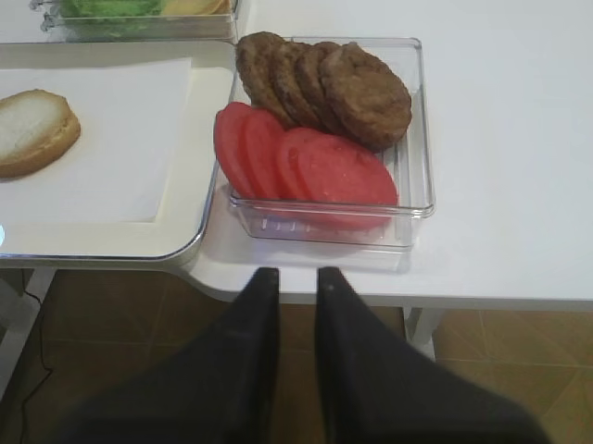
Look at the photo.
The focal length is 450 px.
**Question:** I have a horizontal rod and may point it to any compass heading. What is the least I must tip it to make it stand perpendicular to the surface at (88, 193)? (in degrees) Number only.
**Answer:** 88

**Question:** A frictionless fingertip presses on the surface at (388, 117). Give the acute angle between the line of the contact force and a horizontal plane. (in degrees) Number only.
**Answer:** 58

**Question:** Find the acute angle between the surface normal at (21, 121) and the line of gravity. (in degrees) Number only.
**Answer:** 2

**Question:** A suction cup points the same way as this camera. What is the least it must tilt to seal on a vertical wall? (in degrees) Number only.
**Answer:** 54

